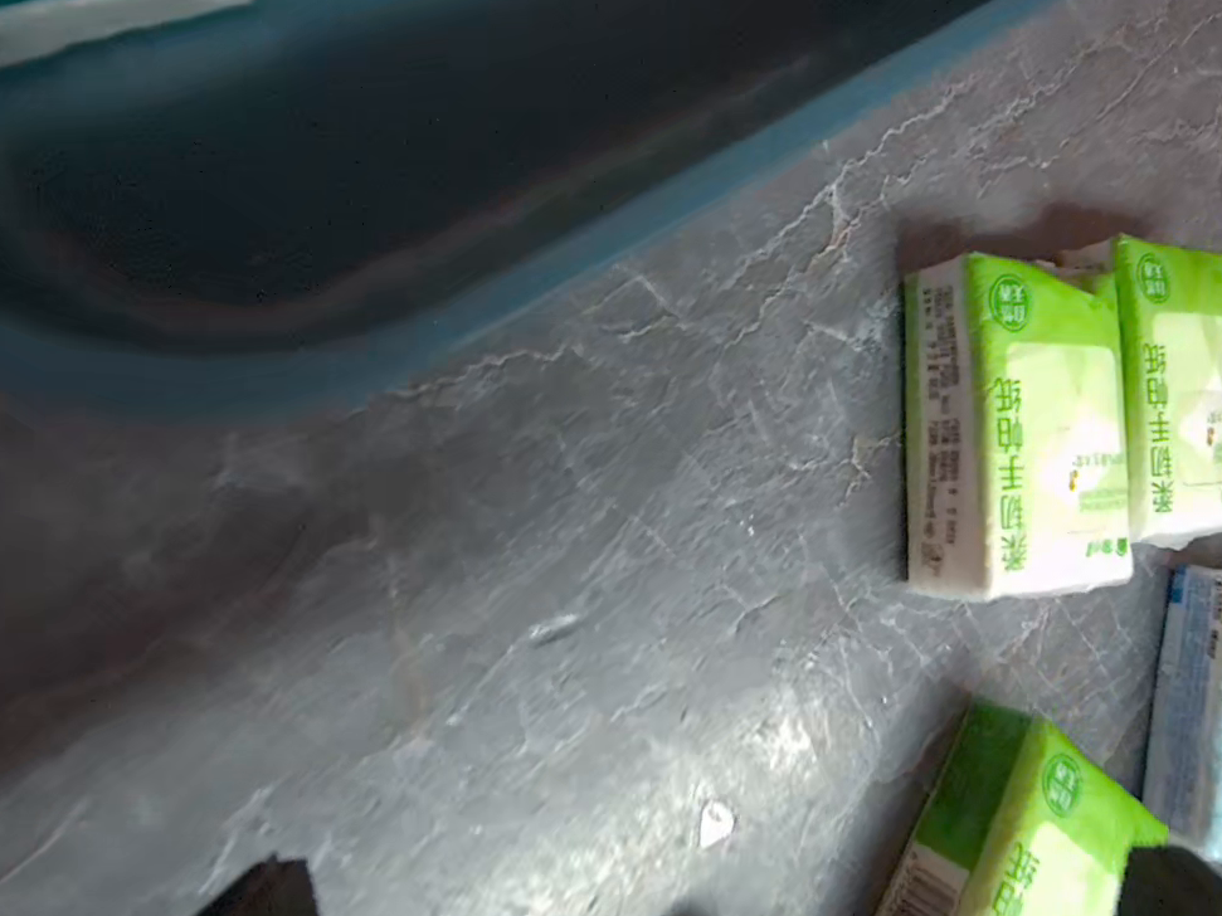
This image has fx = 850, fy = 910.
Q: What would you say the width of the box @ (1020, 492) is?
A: Around 5.3 centimetres across.
